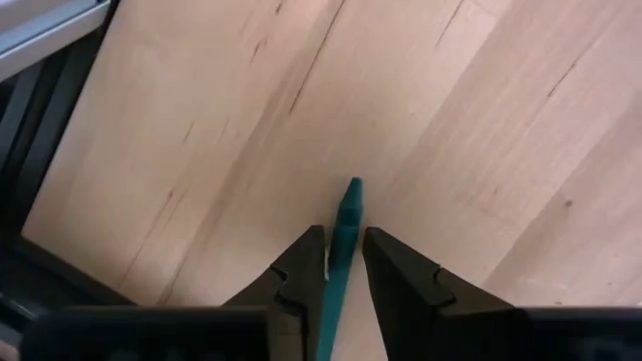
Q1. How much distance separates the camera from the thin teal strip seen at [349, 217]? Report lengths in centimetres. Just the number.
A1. 10.0

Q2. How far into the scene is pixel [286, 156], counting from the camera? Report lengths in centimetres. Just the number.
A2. 10.1

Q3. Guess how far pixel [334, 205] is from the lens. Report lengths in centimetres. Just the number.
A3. 10.3

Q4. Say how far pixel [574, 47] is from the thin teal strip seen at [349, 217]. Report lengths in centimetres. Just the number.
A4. 8.0

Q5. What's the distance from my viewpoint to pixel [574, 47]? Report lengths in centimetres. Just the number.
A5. 9.1

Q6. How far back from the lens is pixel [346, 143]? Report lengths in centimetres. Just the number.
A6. 9.9

